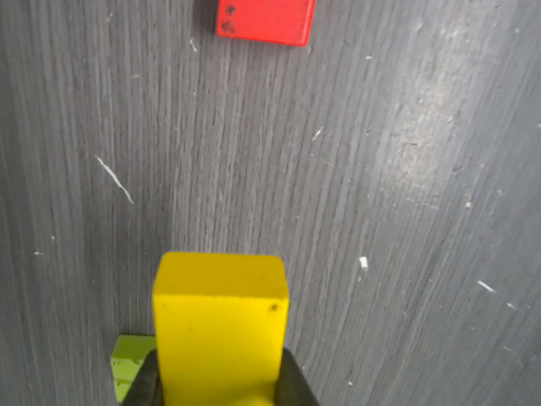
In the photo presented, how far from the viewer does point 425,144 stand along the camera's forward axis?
135mm

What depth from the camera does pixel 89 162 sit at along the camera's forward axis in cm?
12.0

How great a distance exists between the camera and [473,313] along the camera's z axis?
17.1cm

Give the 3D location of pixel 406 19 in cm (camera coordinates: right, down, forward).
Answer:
(4.5, -5.9, 11.6)

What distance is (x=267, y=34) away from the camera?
3.86 inches

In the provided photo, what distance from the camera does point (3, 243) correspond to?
0.130 m

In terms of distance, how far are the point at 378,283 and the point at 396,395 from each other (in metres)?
0.072

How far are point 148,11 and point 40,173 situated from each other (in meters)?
0.078

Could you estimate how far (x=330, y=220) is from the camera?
0.471 ft

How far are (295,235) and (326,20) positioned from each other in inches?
3.14

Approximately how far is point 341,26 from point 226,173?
2.55 inches

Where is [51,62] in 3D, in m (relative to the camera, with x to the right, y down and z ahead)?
(-0.082, -0.050, 0.104)

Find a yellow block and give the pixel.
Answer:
(219, 349)

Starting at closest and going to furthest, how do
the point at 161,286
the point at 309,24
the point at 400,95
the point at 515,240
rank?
the point at 161,286 < the point at 309,24 < the point at 400,95 < the point at 515,240

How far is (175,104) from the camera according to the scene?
116 mm

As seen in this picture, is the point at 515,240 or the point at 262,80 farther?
the point at 515,240

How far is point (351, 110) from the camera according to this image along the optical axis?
0.126 m

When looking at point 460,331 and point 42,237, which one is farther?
point 460,331
